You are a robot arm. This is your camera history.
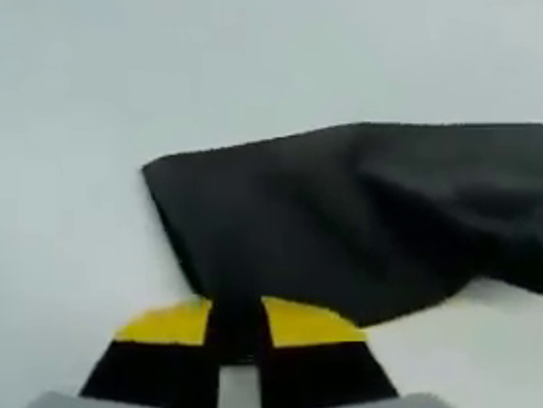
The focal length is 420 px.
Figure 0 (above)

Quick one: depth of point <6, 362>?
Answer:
around 10.6 cm
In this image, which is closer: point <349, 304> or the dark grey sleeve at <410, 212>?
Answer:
point <349, 304>
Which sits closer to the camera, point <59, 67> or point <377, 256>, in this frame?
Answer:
point <377, 256>
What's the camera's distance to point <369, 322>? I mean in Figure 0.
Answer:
around 14.0 cm
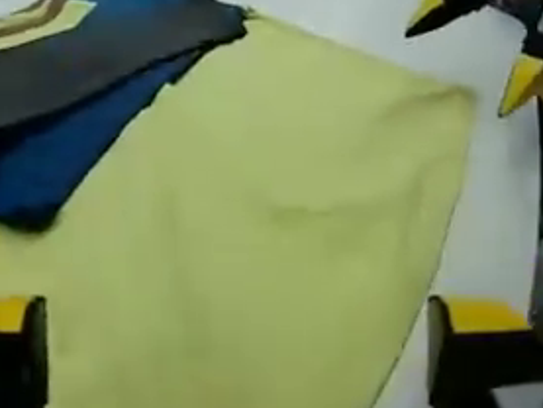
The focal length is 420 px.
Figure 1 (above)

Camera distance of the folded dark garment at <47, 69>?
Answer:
around 26.6 cm
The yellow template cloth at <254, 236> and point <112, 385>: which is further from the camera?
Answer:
the yellow template cloth at <254, 236>
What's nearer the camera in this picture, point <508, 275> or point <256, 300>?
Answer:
point <256, 300>
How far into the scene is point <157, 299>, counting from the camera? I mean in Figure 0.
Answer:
around 13.3 cm
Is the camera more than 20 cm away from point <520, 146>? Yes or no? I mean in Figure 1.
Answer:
yes
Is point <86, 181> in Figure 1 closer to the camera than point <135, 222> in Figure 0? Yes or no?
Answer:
no
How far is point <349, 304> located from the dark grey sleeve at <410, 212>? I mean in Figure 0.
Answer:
around 5.0 cm
